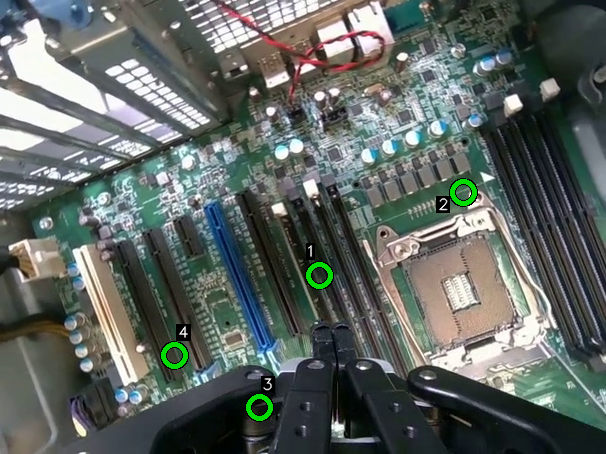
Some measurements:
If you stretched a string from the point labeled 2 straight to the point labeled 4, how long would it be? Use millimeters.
About 198 mm.
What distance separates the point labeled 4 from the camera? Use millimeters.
About 228 mm.
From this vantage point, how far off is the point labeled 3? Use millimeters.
About 98 mm.
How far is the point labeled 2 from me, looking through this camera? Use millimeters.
About 214 mm.
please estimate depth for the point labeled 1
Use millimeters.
About 219 mm.
